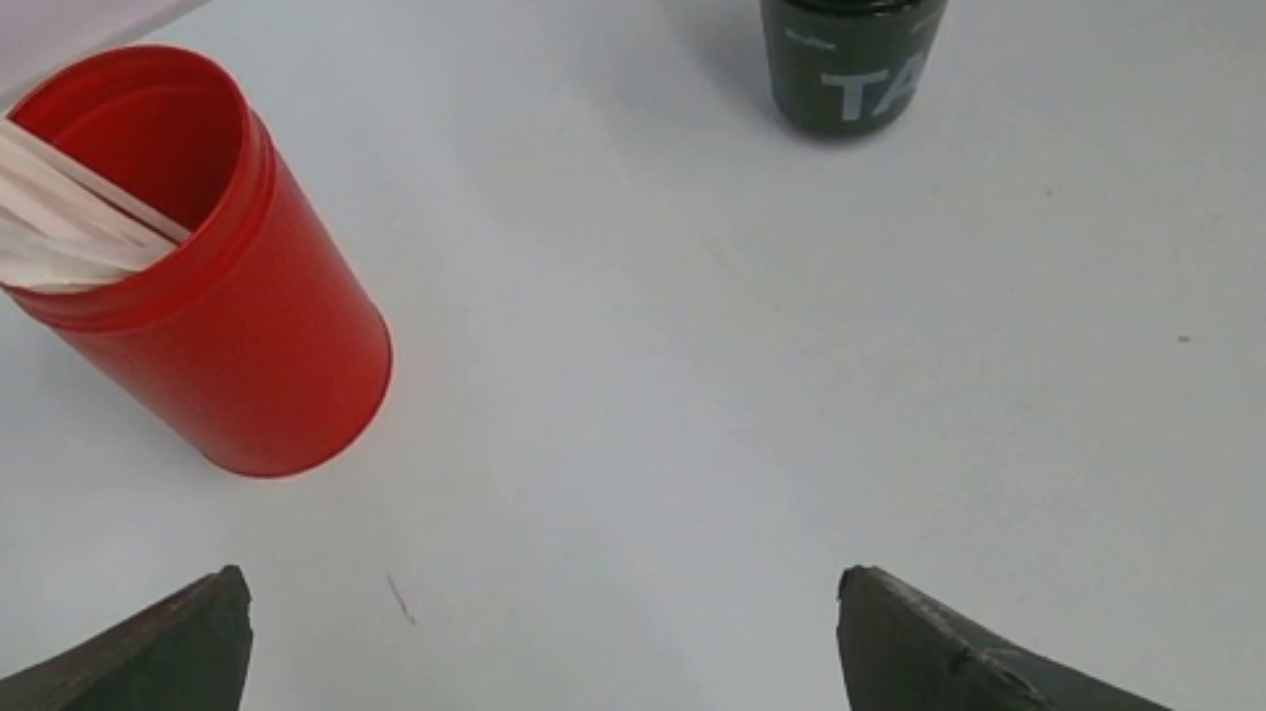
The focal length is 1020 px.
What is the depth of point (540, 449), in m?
0.446
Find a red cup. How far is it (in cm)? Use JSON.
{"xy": [248, 339], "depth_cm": 37.0}
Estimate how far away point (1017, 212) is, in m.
0.447
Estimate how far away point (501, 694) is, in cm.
40.8
